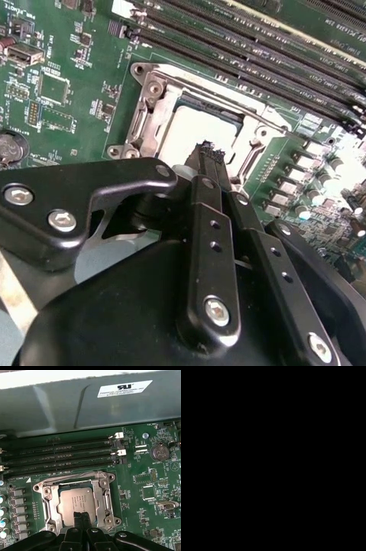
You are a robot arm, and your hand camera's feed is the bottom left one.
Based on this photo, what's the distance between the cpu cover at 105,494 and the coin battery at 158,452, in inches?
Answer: About 3.4 inches apart.
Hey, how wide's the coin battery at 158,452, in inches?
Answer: Probably around 0.9 inches.
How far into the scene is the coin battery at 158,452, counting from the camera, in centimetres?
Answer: Roughly 20.1 centimetres.
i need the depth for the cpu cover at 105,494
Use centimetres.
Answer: About 19.5 centimetres.
